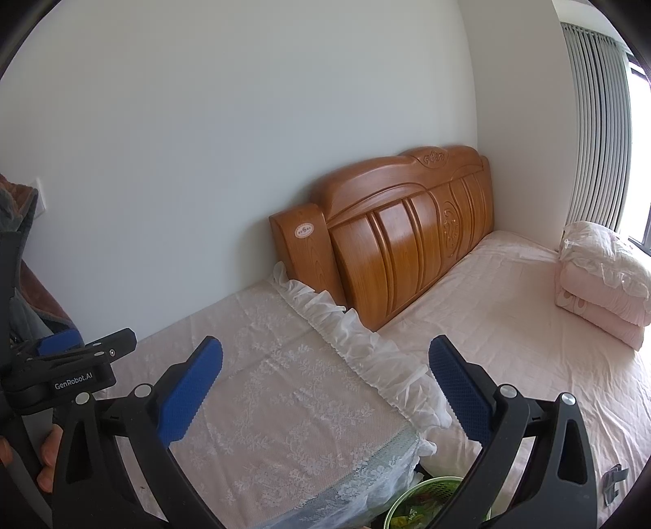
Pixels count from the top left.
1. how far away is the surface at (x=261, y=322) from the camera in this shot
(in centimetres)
approx. 59.3 centimetres
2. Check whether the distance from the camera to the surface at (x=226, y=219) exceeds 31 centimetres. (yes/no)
yes
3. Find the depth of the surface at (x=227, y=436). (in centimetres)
approx. 34.0 centimetres
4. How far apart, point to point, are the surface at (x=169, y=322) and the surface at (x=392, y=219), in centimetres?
approx. 79.4 centimetres
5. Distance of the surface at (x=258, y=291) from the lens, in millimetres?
approx. 711 millimetres
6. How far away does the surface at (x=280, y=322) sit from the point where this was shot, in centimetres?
approx. 58.1 centimetres
